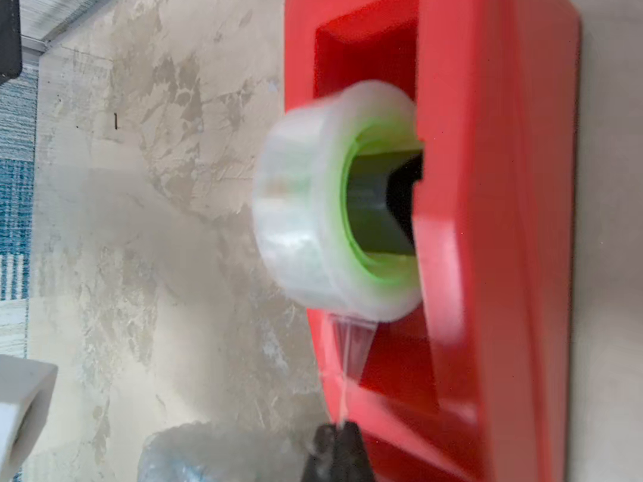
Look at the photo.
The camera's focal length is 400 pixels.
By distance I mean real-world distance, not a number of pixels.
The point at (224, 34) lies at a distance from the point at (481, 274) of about 23.2 centimetres.
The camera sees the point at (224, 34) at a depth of 25.1 centimetres.
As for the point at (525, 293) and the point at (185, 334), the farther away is the point at (185, 334).
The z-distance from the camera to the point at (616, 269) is 11.1 centimetres.
